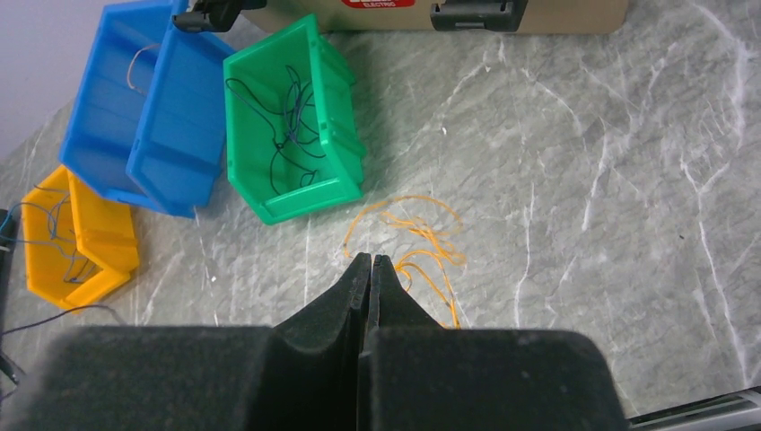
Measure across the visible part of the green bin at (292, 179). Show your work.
Real size ≈ 18.5 cm
Edges: (277, 33), (304, 214)
Size in the image = √((304 - 277)² + (214 - 33)²) = 183 px
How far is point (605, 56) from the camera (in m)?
0.334
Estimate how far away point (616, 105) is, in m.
0.324
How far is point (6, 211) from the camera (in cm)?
69.6
